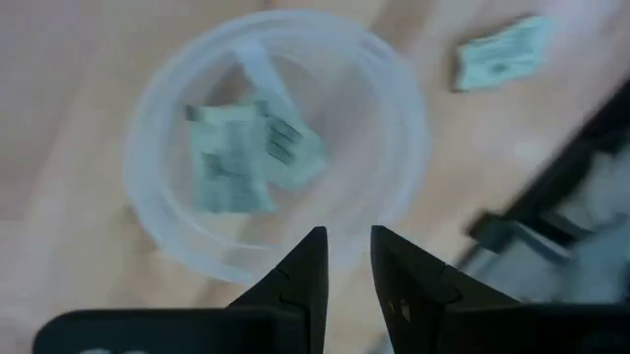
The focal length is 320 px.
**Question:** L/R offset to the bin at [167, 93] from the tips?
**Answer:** Roughly 2.9 inches to the left for the bin at [167, 93].

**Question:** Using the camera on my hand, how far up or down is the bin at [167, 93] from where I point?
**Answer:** A correction of 1.7 inches up.

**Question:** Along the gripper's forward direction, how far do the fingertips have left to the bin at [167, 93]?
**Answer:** Approximately 1.6 inches.

